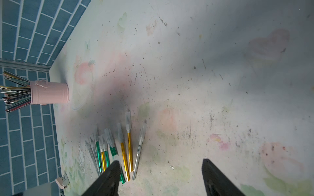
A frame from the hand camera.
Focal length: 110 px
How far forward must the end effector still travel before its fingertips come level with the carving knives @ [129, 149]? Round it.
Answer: roughly 5 in
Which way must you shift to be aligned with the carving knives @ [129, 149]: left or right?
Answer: left
